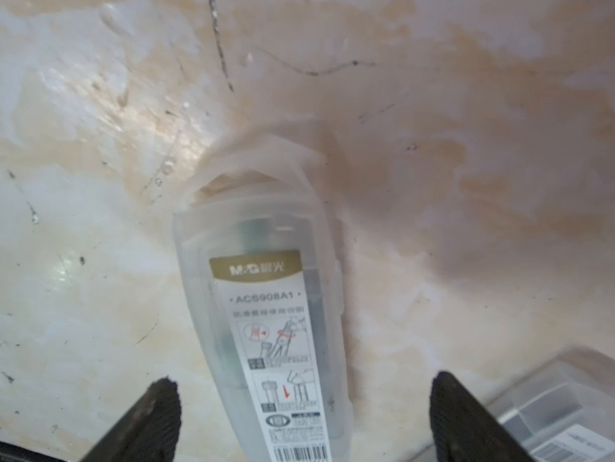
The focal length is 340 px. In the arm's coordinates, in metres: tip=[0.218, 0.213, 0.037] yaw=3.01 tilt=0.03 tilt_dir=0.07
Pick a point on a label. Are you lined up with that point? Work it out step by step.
Label: pixel (276, 336)
Going straight down, the gripper lands at: (309, 357)
Error right in the picture ≈ -0.009 m
Error up in the picture ≈ 0.009 m
Picture right, in the arm's axes = (cos(yaw), sin(yaw)) = (cos(3.01), sin(3.01)) = (-0.991, 0.131)
Picture up, in the arm's axes = (-sin(yaw), cos(yaw)) = (-0.131, -0.991)
Move = error right · picture right + error up · picture up = -0.009 · (-0.991, 0.131) + 0.009 · (-0.131, -0.991) = (0.008, -0.010) m
New position = tip + move = (0.218, 0.213) + (0.008, -0.010) = (0.226, 0.203) m
Distance to move = √(0.008² + (-0.010)²) = 0.013 m
Lined up (within 0.02 m)? 0.013 < 0.02, so yes
